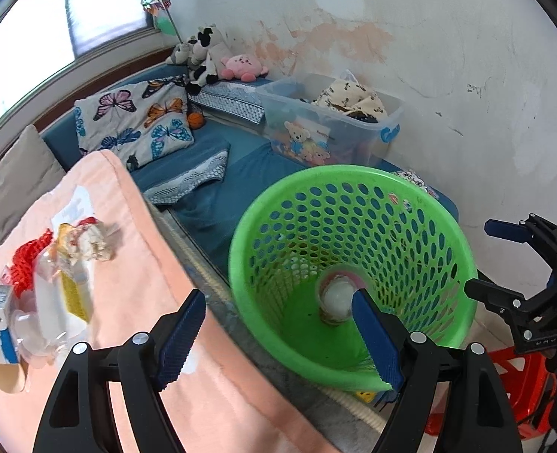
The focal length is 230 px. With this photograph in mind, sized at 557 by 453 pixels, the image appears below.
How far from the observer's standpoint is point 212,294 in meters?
0.196

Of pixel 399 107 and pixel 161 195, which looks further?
pixel 161 195

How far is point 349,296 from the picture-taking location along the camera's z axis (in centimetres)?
33.5

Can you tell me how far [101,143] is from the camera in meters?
0.767

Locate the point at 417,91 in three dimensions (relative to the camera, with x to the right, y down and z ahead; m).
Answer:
(0.456, -0.444, 0.557)

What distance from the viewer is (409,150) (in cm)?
71.8

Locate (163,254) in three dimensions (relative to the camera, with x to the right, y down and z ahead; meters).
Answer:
(-0.119, 0.029, 0.217)

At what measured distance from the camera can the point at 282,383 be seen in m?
0.147

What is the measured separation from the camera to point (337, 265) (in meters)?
0.348

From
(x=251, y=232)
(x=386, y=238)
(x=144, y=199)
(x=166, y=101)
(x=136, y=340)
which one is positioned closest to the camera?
(x=136, y=340)

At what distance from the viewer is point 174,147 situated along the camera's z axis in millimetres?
886

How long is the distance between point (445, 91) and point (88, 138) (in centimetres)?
140.4

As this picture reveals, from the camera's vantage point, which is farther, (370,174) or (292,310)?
(292,310)

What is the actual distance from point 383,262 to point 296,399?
28.5cm

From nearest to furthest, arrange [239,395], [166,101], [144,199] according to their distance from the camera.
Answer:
[239,395] → [144,199] → [166,101]

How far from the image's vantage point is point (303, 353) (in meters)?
0.357

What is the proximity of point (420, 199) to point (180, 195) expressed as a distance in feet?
2.215

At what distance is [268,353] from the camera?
6.42 inches

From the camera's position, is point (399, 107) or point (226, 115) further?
point (226, 115)

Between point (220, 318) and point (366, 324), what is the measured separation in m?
0.131

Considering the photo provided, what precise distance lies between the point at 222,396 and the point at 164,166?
0.894 m

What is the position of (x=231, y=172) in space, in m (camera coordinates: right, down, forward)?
(-0.159, -0.185, 0.766)

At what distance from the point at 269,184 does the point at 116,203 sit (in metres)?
0.501
